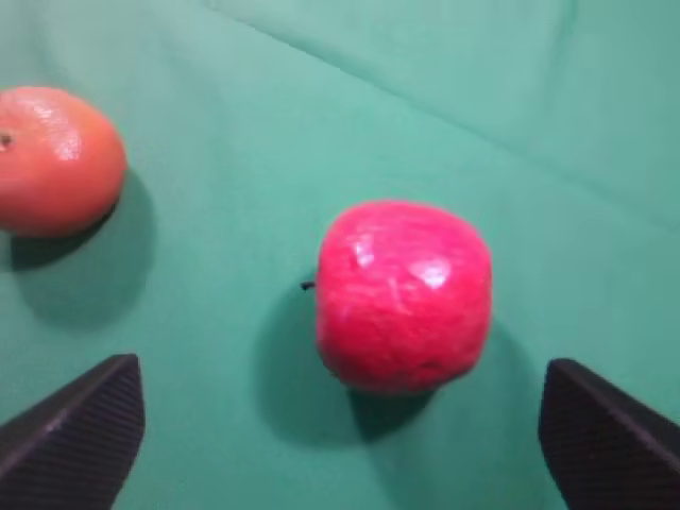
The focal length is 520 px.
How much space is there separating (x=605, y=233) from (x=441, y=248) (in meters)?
0.114

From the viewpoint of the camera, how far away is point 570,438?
10.6cm

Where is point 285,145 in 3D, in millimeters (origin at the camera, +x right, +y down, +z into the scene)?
(-30, -57, 292)

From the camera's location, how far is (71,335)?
0.270 metres

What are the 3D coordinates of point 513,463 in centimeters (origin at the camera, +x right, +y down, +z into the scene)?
(7.8, 9.7, 23.5)

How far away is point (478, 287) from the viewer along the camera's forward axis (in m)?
0.195

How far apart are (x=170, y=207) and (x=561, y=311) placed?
8.19 inches

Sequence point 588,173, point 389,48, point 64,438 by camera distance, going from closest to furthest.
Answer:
1. point 64,438
2. point 588,173
3. point 389,48

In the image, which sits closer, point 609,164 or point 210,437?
point 210,437

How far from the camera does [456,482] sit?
235mm

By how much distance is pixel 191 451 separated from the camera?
248mm

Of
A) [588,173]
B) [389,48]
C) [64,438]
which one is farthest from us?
[389,48]

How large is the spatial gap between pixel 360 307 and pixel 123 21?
255 mm

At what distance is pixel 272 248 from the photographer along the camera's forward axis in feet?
0.901

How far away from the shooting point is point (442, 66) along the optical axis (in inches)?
11.69

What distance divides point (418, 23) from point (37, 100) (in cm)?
20.6

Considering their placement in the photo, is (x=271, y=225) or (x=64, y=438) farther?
(x=271, y=225)

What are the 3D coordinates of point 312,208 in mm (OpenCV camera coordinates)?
(-14, -20, 279)

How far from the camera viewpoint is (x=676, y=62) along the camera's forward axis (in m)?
0.285

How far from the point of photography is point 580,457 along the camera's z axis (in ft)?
0.337

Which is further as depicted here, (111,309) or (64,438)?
(111,309)

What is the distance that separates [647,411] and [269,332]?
19.1 centimetres

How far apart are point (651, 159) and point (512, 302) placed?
105 millimetres
